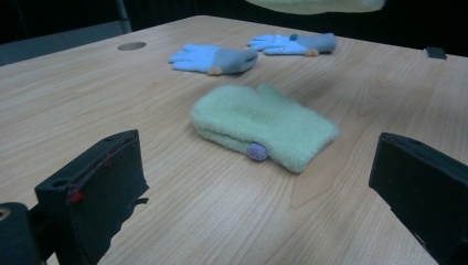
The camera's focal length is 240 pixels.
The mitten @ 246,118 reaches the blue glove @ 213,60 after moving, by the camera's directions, 37 mm to the left, 86 mm up and 129 mm forward.
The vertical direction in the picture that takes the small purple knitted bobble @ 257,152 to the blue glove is up.
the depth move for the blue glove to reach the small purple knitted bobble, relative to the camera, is closer
